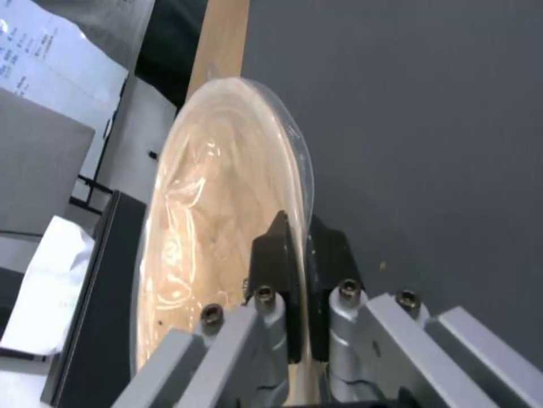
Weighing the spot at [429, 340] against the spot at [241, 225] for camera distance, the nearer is the spot at [429, 340].
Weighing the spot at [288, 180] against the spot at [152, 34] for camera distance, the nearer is the spot at [288, 180].
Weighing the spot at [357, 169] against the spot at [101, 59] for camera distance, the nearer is the spot at [357, 169].
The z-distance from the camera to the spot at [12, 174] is 117.4 cm.
